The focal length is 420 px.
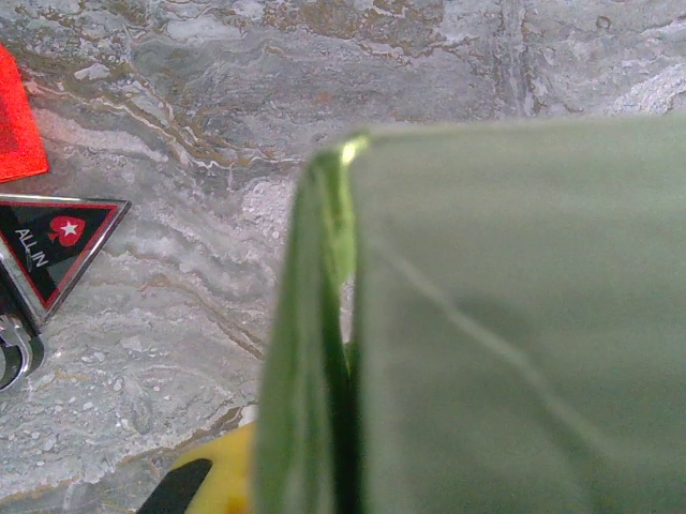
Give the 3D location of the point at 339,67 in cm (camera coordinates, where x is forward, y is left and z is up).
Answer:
(25.7, 0.6, 11.6)

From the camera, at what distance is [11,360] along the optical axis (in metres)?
0.158

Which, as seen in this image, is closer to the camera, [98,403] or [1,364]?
[1,364]

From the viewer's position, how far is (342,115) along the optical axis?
25.5cm

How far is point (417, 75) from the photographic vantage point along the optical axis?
0.272m

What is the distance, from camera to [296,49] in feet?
0.822

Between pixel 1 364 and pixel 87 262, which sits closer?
pixel 1 364

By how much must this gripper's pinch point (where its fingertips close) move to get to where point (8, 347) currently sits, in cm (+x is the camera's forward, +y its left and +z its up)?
(6.6, 13.1, 0.1)

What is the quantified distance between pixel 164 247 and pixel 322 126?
0.371ft

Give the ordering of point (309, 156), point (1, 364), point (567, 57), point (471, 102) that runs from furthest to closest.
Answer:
point (567, 57) → point (471, 102) → point (309, 156) → point (1, 364)

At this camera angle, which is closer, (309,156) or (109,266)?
(109,266)

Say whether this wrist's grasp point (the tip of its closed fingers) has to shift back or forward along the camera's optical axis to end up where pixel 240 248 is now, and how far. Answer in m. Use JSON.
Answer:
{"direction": "forward", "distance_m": 0.139}

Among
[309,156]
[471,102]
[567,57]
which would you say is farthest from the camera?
[567,57]

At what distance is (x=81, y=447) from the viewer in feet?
0.664

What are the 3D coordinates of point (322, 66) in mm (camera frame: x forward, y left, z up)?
(254, 16, 116)

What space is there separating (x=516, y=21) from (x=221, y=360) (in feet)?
0.986

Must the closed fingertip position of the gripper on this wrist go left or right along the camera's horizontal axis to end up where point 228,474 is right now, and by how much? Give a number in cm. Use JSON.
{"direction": "left", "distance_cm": 1.8}

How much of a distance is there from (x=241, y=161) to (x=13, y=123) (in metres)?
0.103

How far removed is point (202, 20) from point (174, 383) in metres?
0.201

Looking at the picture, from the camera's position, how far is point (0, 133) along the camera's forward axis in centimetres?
17.7

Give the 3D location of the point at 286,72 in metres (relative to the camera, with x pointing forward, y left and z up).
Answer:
(0.248, 0.036, 0.110)

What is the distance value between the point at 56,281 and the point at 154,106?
0.337ft

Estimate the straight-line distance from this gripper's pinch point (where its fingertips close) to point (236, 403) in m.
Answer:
0.150

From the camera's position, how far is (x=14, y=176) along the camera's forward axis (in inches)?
7.86

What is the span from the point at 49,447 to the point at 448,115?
288 millimetres

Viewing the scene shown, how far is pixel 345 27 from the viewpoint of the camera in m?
0.261

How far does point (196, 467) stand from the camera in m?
0.061
